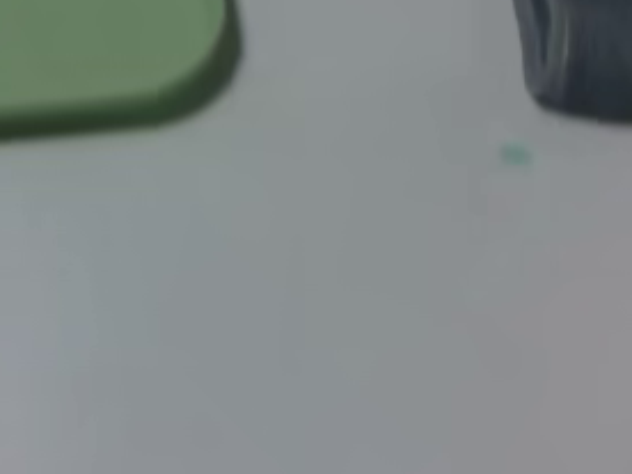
1. Guess how far the surface at (234, 413) is from the lens. Answer in inches. Round it.
Approximately 15in
2. depth of the surface at (443, 344)
Answer in inches. Round it.
Approximately 15in
3. How far into the scene is the surface at (209, 255), counting from the camera (inches)? Round it.
Approximately 16in
